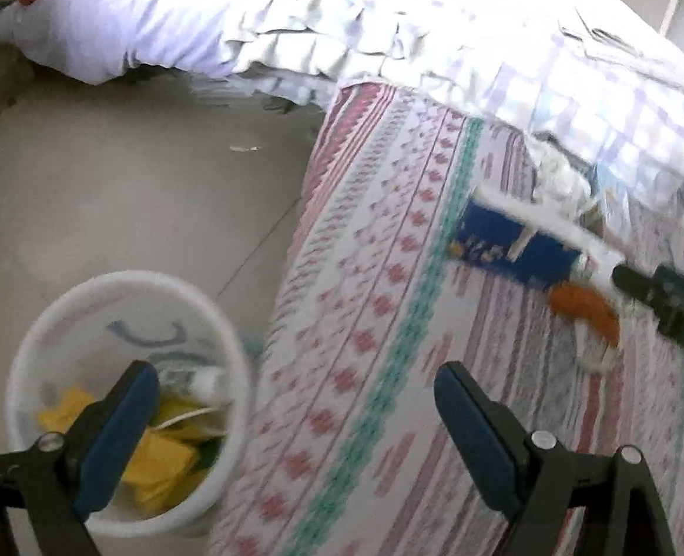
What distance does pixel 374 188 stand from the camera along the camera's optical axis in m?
0.288

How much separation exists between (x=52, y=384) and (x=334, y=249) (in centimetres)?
25.0

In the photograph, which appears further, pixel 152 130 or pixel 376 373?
pixel 152 130

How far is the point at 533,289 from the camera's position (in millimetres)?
257

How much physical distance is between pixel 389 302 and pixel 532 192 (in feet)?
0.673

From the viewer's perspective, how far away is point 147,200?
645 mm

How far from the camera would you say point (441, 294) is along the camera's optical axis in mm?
244

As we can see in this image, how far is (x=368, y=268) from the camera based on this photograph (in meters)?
0.247

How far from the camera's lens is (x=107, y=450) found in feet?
0.215

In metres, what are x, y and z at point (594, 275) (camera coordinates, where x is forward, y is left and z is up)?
(0.231, -0.197, 0.000)

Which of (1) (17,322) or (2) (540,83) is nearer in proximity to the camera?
(2) (540,83)

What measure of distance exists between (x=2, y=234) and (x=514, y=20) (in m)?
1.020

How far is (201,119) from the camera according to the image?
2.612ft

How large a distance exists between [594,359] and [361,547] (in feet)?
0.694

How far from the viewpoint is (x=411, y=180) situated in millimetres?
298

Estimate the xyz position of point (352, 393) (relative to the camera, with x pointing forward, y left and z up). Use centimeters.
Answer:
(20.2, -0.7, -6.6)

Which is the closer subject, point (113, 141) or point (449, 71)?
point (449, 71)

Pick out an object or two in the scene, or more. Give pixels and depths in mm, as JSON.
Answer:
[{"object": "white trash bin", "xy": [123, 322], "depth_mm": 263}]
